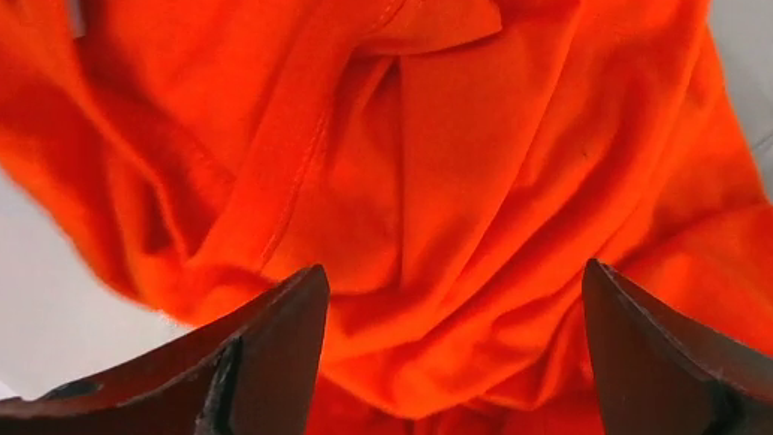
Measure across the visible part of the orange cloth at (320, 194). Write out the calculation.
Actual span ≈ 25.6 cm
Edges: (32, 194), (763, 194)
Apparent span = 763 − 32 = 731 px
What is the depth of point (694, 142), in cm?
21.2
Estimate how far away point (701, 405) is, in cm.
7.8
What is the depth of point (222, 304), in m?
0.18
